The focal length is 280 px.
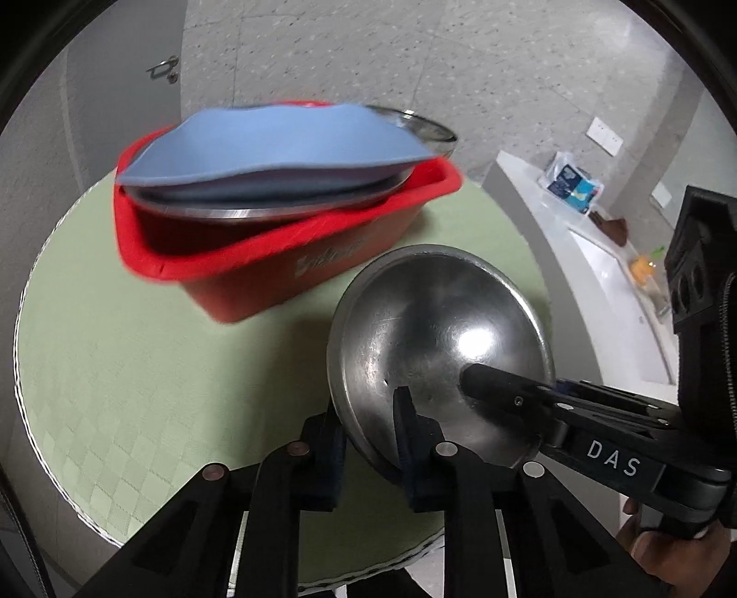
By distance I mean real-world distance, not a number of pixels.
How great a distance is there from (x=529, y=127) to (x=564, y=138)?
0.362 feet

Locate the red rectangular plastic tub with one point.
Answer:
(258, 272)

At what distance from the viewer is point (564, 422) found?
0.10 m

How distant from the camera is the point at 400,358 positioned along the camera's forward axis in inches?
6.02

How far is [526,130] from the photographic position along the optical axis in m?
0.56

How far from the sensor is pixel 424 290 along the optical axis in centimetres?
15.9

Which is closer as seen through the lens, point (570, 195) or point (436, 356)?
point (436, 356)

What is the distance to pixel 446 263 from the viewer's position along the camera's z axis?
15.6 cm

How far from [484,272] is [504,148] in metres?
0.68

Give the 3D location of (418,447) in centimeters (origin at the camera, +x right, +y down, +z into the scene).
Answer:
(1.4, 4.2, 8.2)

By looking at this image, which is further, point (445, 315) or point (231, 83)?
point (231, 83)

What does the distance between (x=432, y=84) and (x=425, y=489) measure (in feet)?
2.45

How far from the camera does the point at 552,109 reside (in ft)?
1.60

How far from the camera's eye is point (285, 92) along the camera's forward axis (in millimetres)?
547

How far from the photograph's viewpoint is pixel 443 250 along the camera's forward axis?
0.505 feet

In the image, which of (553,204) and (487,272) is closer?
(487,272)

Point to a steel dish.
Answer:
[240,212]

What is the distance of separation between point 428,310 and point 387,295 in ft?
0.09

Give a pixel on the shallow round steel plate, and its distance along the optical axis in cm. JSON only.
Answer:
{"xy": [438, 341], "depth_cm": 16.2}

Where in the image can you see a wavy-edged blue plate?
(277,134)

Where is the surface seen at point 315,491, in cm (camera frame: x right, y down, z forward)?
(-1.5, 4.9, 6.7)
